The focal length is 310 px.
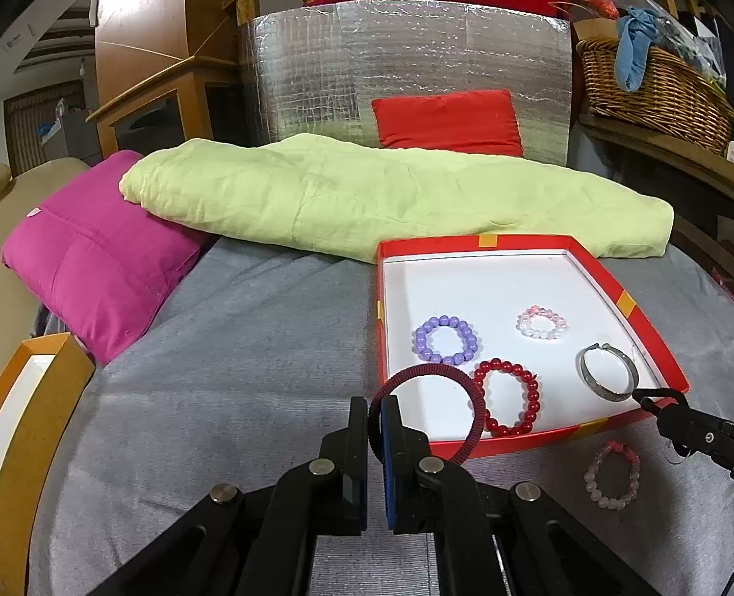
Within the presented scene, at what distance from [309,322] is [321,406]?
10.4cm

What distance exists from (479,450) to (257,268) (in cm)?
34.1

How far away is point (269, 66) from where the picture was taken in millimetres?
723

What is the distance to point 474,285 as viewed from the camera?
1.067ft

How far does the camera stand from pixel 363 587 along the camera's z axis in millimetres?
114

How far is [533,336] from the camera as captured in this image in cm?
25.2

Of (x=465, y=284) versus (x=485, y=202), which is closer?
(x=465, y=284)

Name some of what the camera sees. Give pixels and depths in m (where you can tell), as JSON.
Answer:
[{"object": "grey cover", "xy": [247, 362], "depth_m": 0.267}, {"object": "maroon hair band", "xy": [433, 369]}, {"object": "red tray", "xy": [629, 311], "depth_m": 0.241}, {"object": "silver bangle", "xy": [607, 378]}]

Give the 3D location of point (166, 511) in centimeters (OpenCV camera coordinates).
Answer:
(-14.2, 14.5, 14.7)

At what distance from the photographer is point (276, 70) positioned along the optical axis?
73.5 centimetres

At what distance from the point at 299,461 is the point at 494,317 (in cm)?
21.2

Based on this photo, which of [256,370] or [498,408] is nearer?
[498,408]

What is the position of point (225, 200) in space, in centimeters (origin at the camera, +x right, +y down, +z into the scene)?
(-17.5, -12.5, 34.9)

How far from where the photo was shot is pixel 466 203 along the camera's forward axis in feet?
1.262

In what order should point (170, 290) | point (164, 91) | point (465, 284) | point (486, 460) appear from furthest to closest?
1. point (164, 91)
2. point (170, 290)
3. point (465, 284)
4. point (486, 460)

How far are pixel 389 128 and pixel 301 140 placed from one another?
309 millimetres

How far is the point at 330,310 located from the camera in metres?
0.321

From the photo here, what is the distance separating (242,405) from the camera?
227mm
